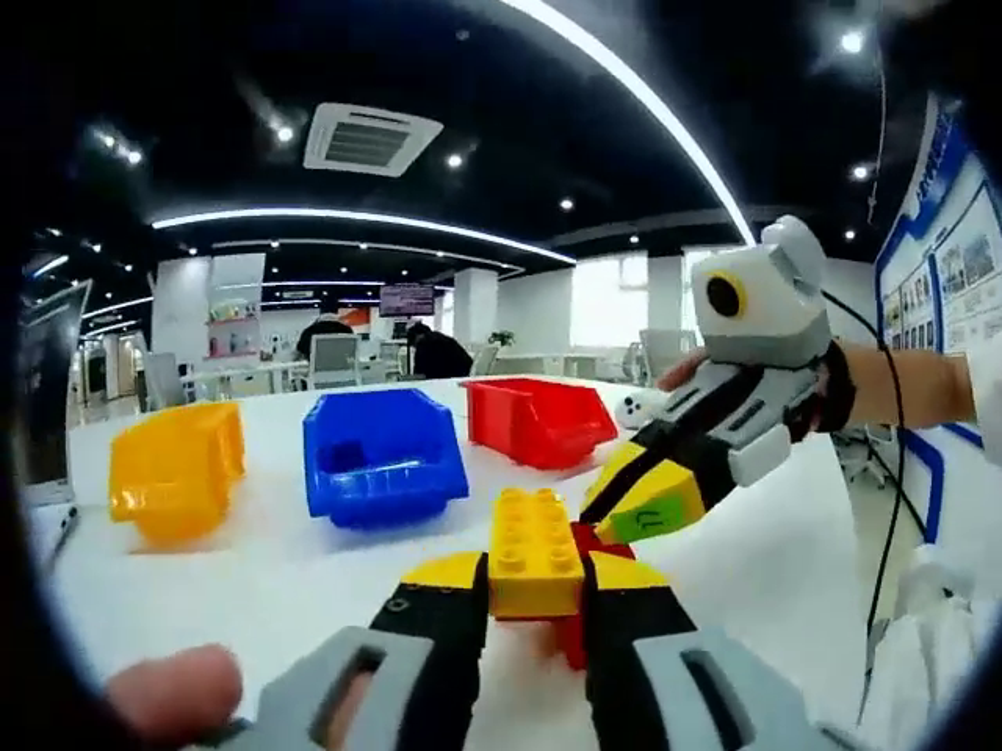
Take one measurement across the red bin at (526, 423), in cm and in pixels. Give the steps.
Physical size: about 17.9 cm
Edge pixels: (468, 423), (612, 423)
Size in the image = 612 - 468 = 144 px
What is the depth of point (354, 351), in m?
2.455
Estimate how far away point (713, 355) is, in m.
0.182
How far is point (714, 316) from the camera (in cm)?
15.7
